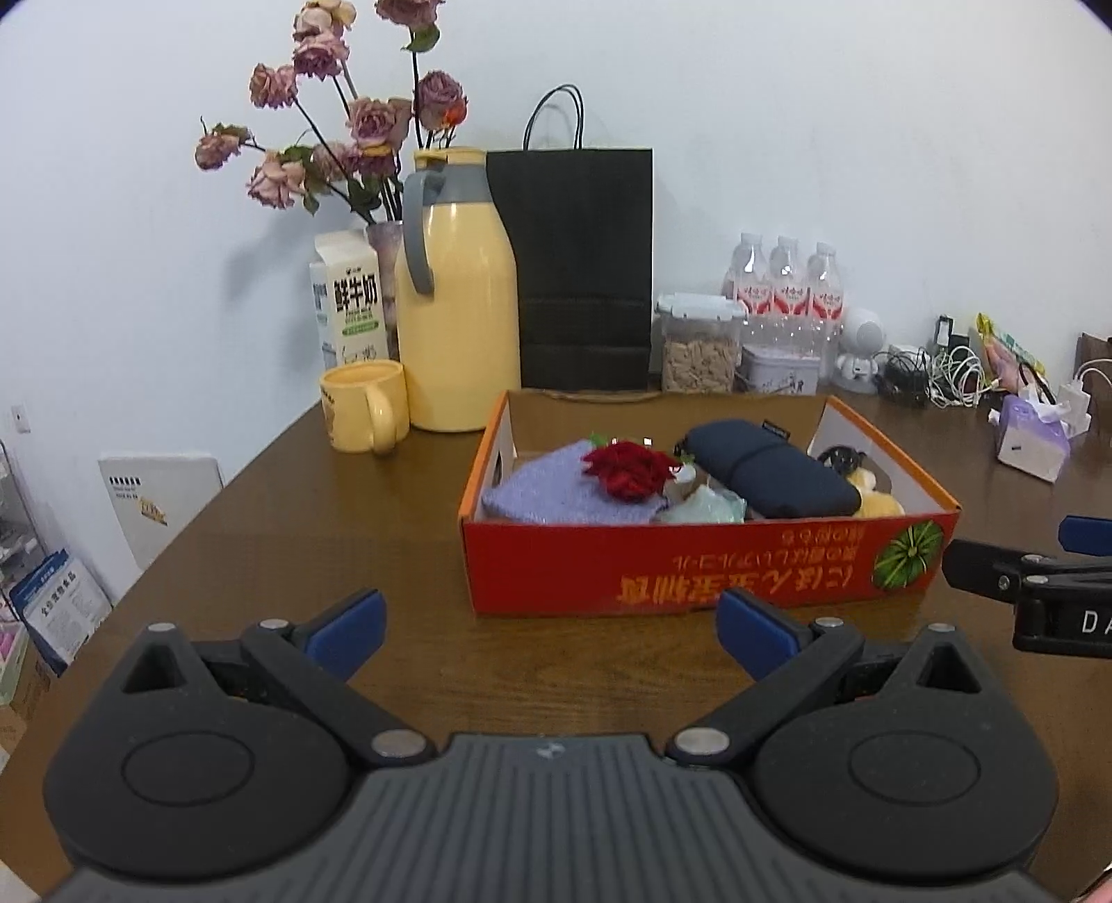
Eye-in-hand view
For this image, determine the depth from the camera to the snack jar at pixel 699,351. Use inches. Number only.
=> 25.4
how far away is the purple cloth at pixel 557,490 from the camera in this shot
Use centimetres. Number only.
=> 33.3
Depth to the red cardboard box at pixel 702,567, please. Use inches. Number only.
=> 11.2
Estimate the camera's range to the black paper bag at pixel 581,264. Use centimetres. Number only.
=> 62.7
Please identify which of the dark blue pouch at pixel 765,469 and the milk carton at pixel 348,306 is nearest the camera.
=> dark blue pouch
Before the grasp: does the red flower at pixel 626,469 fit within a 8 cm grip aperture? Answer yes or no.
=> yes
